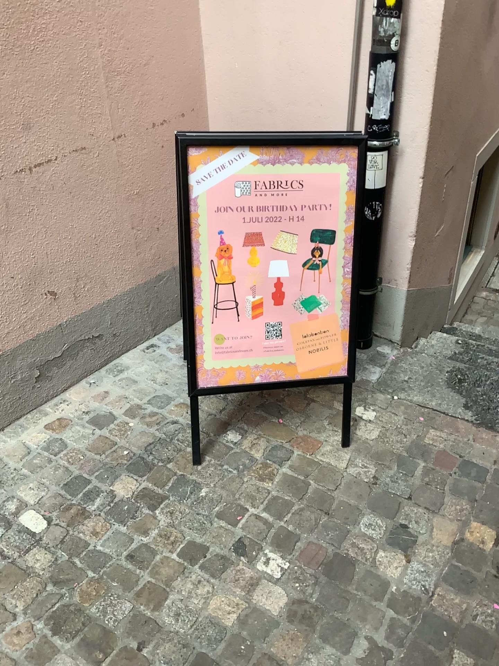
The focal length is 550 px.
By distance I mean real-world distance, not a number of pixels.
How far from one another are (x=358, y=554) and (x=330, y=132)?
1.39 m

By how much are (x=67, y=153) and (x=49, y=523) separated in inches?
51.4

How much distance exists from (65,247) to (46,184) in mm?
255

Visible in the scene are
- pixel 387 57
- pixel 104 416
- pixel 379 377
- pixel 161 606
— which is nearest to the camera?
pixel 161 606

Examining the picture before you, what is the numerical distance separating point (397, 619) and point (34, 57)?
2076mm

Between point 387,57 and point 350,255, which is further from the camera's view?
point 350,255

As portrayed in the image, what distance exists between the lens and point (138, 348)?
2697 mm

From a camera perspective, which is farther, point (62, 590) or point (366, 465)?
point (366, 465)

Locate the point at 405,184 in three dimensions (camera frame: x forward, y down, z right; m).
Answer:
(2.32, -0.59, 0.66)

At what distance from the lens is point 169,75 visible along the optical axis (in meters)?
2.37

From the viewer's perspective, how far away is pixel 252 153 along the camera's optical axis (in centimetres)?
183

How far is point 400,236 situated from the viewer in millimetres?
2467

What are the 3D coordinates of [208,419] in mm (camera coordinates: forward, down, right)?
(2264, 381, -166)

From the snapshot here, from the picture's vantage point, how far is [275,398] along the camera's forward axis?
7.98 ft

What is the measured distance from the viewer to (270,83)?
7.95 ft

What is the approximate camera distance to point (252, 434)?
2211 mm

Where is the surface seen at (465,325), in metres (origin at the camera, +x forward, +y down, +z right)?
(3.84, 0.00, 1.51)

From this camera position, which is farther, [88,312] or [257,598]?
[88,312]

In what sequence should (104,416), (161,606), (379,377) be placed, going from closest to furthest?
1. (161,606)
2. (104,416)
3. (379,377)

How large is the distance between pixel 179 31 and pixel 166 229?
0.84 metres

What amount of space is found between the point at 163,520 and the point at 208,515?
15cm

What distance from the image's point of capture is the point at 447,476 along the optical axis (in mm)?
2039

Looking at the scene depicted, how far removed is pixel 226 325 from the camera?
6.41ft
